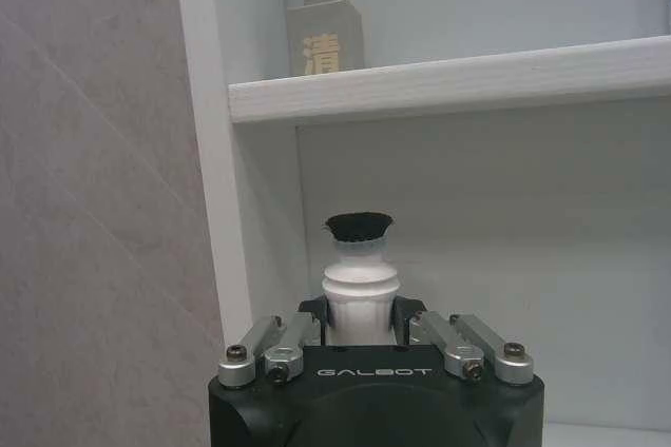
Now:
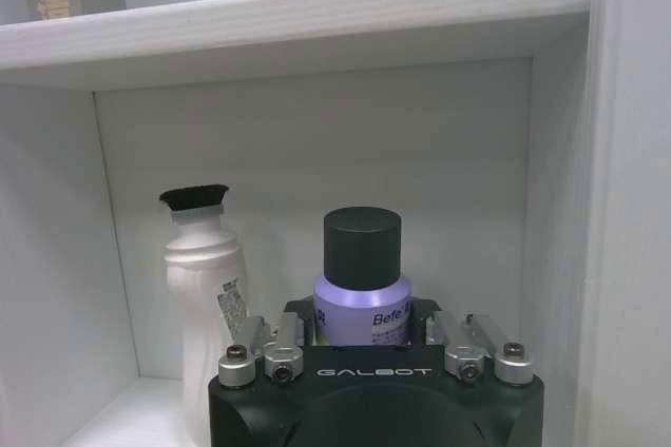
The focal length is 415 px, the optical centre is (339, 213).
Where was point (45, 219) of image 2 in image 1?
[268, 262]
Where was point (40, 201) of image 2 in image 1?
[265, 244]
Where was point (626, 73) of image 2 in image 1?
out of view
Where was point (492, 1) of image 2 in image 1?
out of view
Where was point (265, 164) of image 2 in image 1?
[471, 198]
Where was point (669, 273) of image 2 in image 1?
out of view
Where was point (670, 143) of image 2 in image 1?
out of view
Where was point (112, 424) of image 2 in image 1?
out of view
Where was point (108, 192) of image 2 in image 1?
[297, 228]
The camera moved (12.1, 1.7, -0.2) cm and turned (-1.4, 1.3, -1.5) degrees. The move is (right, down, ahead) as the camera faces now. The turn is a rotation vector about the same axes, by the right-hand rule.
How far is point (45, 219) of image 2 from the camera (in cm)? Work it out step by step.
Same point in image 1: (268, 262)
Lens distortion: small
Corrected for the turn = (268, 262) rotated by (1.4, -1.3, 1.5) degrees = (257, 250)
Shift in x = 257 - 45 = 212 px
Pixels from centre = 257 - 339 = -82 px
Depth = (focal length * move right - pixels from centre * move ahead) / shift = (415 * 12.1 - (-82) * (-0.2)) / 212 = (5021.5 - 16.4) / 212 = 5005.1 / 212 = 23.6 cm
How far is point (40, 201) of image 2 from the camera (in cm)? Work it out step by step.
Same point in image 1: (265, 244)
Lens distortion: small
Corrected for the turn = (265, 244) rotated by (1.4, -1.3, 1.5) degrees = (255, 232)
Shift in x = 255 - 40 = 215 px
Pixels from centre = 255 - 339 = -84 px
Depth = (focal length * move right - pixels from centre * move ahead) / shift = (415 * 12.1 - (-84) * (-0.2)) / 215 = (5021.5 - 16.8) / 215 = 5004.7 / 215 = 23.3 cm
